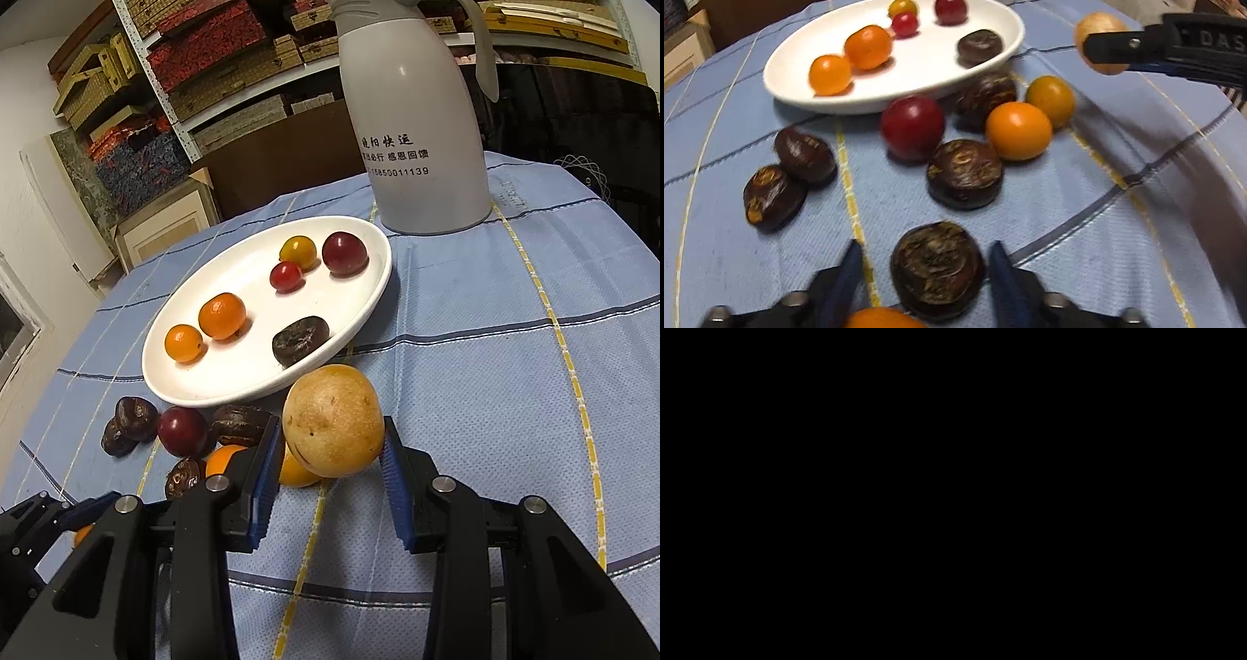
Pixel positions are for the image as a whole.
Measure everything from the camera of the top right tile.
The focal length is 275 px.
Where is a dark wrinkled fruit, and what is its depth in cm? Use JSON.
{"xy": [937, 270], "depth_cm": 10.7}
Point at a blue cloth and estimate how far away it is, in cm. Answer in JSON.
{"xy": [1085, 225], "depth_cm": 13.2}
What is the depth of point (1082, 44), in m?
0.134
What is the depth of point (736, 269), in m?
0.137
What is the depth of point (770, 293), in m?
0.128
